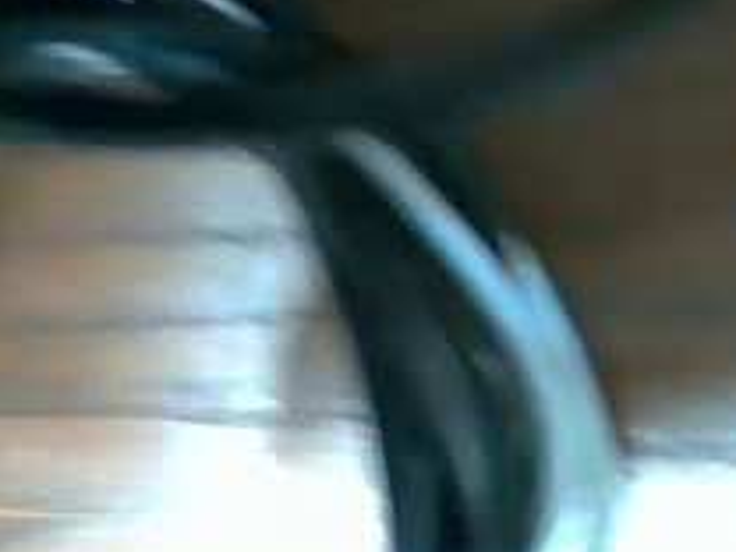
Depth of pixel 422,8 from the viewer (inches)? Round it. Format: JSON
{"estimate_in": 4}
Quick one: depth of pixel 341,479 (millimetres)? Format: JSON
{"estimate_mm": 115}
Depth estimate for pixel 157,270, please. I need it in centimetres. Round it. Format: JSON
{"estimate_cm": 11}
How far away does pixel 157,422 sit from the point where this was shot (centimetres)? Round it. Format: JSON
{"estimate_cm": 12}
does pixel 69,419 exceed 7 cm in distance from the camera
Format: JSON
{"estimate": true}
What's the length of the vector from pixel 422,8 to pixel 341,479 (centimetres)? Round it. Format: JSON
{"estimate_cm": 5}
